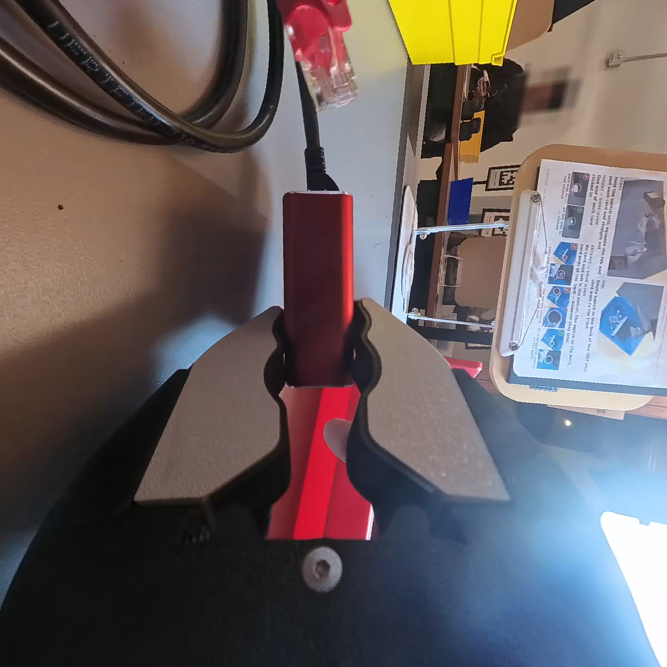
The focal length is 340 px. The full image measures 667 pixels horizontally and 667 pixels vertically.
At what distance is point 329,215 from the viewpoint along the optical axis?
0.351ft

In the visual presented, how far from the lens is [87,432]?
0.086 m

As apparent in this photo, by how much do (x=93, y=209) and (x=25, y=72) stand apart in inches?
1.06

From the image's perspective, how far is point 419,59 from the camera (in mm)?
399

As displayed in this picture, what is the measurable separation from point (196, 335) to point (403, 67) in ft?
1.376

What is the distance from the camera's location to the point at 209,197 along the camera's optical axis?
0.118 m

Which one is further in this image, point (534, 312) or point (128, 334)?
point (534, 312)

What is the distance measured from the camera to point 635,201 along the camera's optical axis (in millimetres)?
454

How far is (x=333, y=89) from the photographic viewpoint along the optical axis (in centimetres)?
9.1

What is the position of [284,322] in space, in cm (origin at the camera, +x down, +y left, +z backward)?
(-0.3, 1.7, -11.2)

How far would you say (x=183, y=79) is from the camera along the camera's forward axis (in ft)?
0.333

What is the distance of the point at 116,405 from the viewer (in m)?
0.092

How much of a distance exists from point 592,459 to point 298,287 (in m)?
3.358

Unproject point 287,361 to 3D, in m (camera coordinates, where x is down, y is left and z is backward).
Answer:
(0.009, 0.016, -0.112)

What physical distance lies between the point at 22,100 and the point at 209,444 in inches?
3.12

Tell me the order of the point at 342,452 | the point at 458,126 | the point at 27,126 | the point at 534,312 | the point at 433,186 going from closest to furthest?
1. the point at 27,126
2. the point at 342,452
3. the point at 534,312
4. the point at 458,126
5. the point at 433,186

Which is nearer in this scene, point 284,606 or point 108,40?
point 284,606
